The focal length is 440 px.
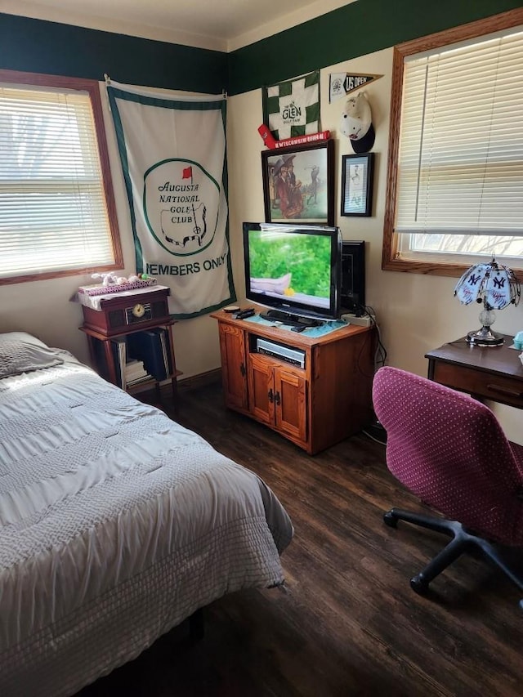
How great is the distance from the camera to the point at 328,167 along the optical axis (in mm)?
2799

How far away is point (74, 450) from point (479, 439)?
4.45 feet

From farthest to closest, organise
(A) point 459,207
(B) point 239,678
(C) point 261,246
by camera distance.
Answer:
(C) point 261,246 > (A) point 459,207 > (B) point 239,678

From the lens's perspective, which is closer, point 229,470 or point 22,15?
point 229,470

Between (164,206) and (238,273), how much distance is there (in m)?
0.85

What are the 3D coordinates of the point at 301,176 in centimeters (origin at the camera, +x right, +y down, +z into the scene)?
(27, -116, 298)

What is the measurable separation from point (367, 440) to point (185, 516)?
1794 mm

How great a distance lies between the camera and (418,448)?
1.60 meters

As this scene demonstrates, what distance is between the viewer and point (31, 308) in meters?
2.86

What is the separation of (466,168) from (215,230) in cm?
197

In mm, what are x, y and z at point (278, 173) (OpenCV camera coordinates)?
(119, -1244, 3148)

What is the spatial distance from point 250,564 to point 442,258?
1875mm

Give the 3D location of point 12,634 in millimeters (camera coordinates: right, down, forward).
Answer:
(-571, 656, 1015)

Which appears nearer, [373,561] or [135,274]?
[373,561]

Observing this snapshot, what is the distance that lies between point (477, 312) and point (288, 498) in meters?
1.40

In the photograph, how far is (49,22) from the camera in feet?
8.54

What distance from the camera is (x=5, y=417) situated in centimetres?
188

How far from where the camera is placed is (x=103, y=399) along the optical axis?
6.59 ft

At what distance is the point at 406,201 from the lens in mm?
2498

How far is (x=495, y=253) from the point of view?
2.25 metres

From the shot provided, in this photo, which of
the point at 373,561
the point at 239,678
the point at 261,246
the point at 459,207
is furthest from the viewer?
the point at 261,246

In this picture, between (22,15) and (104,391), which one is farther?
(22,15)

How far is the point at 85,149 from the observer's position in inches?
114
